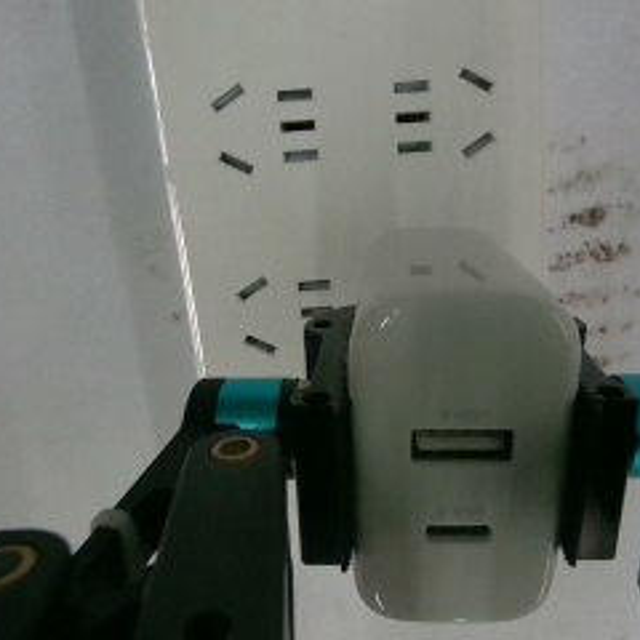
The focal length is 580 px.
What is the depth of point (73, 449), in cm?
17.2
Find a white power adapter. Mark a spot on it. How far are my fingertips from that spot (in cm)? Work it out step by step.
Where the fingertips would meet: pixel (423, 353), depth ≈ 11.2 cm
White power adapter: pixel (462, 353), depth ≈ 7.4 cm
Ahead = object depth − fingertip depth = 7.4 − 11.2 = -3.8 cm
Right of the fingertips ≈ 0.2 cm
Down from the fingertips ≈ -0.2 cm
Total distance = √(ahead² + right² + down²) = √((-3.8)² + 0.2² + (-0.2)²) = 3.8 cm
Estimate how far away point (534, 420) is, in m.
0.077
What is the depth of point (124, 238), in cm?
15.7
